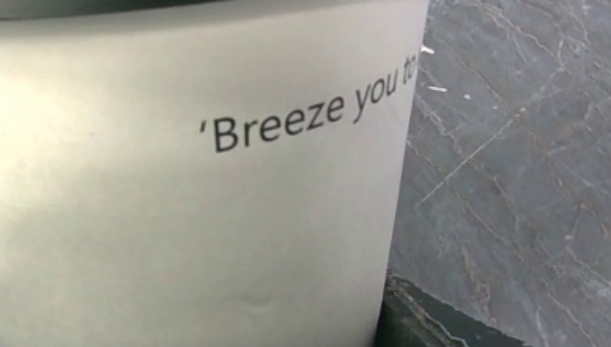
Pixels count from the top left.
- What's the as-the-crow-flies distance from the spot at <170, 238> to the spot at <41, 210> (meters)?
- Around 0.015 m, point to point.
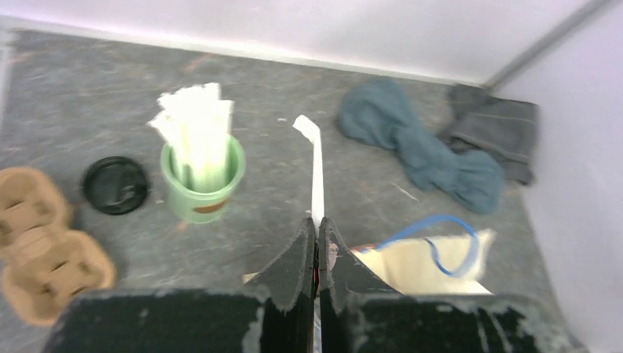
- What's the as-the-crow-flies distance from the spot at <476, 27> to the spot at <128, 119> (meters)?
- Around 0.772 m, point to point.
